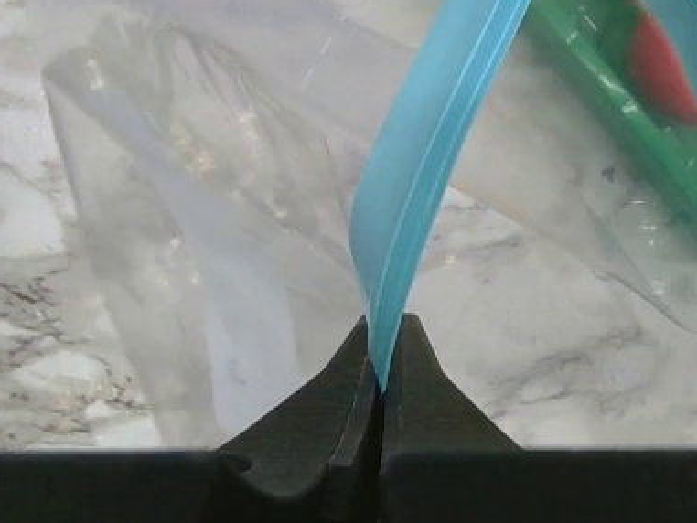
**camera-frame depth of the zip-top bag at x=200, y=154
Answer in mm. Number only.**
368

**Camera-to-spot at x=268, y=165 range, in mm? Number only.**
364

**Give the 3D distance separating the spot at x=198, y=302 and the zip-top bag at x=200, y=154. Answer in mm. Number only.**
77

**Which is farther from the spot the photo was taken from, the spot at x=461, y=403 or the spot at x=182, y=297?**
spot at x=182, y=297

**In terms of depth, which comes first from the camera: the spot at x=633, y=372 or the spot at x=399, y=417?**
spot at x=399, y=417

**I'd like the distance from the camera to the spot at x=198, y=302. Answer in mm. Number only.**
385

